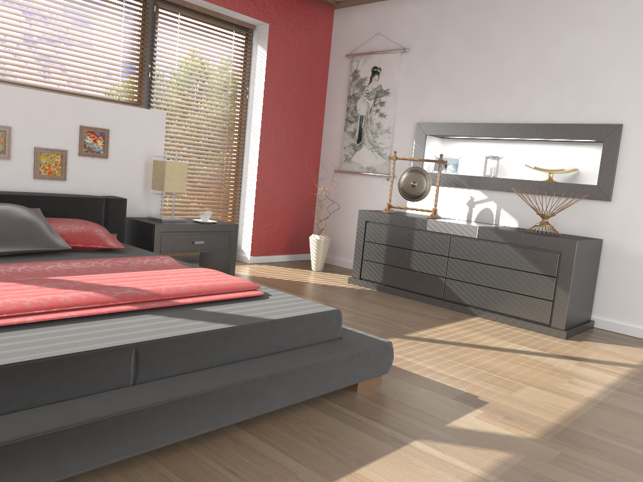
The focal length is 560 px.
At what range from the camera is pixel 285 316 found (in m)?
2.08

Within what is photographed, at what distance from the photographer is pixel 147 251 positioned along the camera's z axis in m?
3.24

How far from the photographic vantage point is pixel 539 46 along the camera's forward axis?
4029mm

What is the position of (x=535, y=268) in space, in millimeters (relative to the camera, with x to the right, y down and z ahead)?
(1353, 172, 3514)

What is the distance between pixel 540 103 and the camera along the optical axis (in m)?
4.04

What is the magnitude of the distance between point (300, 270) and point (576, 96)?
2.57 metres

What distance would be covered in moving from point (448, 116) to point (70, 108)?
9.27 feet

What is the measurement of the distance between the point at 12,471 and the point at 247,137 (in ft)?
13.3

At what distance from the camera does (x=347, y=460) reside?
66.2 inches

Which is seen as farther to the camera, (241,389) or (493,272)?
(493,272)

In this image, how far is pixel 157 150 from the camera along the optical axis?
13.5 ft

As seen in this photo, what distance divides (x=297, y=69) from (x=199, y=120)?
1.07m

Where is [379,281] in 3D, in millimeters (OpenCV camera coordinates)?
(454, 317, 4352)

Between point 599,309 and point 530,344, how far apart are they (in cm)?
93

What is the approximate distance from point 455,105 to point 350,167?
1.16 m

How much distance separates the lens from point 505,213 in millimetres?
4227

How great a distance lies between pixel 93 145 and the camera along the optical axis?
3745 mm

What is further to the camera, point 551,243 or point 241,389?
point 551,243

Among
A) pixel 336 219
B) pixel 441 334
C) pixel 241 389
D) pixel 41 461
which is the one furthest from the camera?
pixel 336 219

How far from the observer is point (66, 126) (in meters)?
3.60

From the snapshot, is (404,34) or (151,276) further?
(404,34)

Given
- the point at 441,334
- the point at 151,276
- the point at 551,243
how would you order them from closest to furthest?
the point at 151,276
the point at 441,334
the point at 551,243

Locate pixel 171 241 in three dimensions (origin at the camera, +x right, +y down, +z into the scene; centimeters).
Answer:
(-102, 0, 379)
